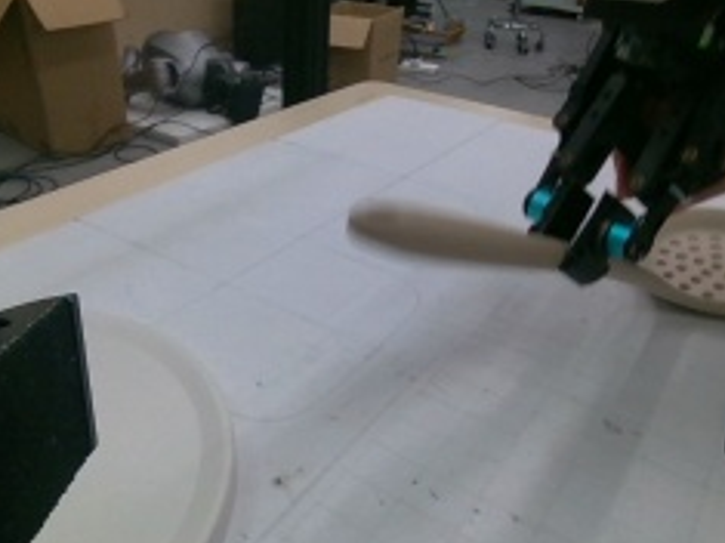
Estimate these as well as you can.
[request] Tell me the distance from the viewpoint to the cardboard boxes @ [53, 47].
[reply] roughly 201.1 centimeters
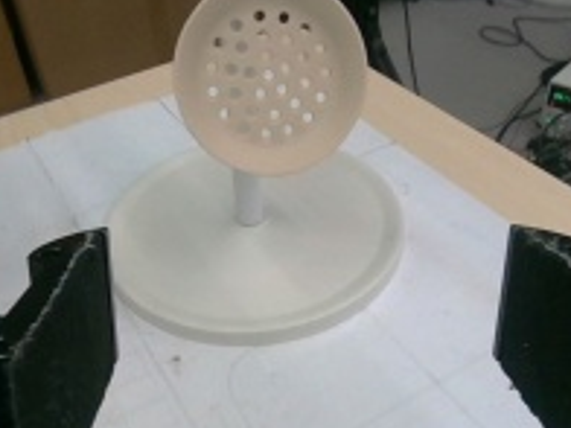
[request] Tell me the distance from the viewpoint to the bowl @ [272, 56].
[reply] roughly 34.2 centimeters
